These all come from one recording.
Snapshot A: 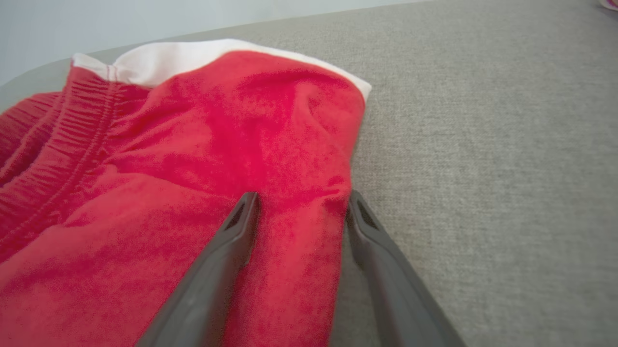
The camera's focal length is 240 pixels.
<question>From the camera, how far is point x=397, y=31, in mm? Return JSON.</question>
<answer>{"result_mm": 137}</answer>
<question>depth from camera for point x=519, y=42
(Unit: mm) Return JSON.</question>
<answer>{"result_mm": 112}</answer>
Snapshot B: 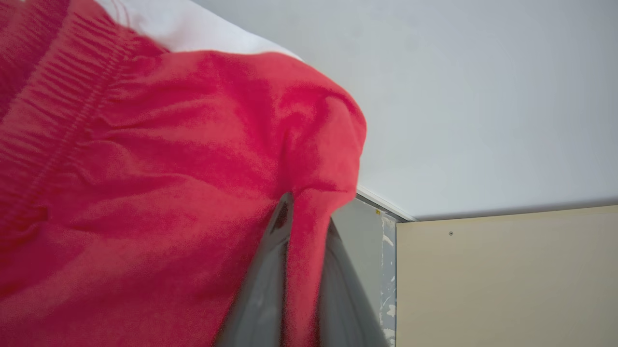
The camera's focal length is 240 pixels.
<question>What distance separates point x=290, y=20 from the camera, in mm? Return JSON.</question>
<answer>{"result_mm": 297}</answer>
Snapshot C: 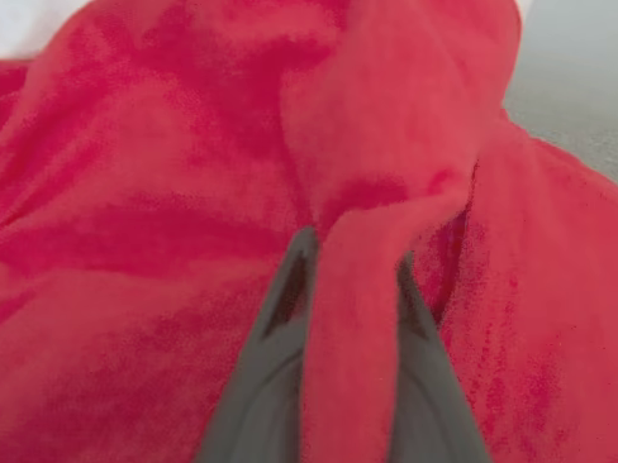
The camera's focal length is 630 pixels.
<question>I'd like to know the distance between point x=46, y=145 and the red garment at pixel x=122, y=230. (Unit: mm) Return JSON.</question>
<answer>{"result_mm": 29}</answer>
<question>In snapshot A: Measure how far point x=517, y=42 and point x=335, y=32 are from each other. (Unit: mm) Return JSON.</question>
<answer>{"result_mm": 97}</answer>
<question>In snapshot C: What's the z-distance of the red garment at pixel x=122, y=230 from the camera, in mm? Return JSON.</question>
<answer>{"result_mm": 146}</answer>
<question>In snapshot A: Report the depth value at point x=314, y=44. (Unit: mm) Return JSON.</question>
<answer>{"result_mm": 148}</answer>
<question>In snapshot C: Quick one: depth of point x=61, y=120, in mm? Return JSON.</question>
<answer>{"result_mm": 152}</answer>
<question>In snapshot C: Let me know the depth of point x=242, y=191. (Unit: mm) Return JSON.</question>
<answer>{"result_mm": 145}</answer>
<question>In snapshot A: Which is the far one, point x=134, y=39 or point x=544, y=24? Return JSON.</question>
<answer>{"result": "point x=134, y=39"}</answer>
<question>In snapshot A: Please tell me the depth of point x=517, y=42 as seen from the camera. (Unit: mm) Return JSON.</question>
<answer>{"result_mm": 112}</answer>
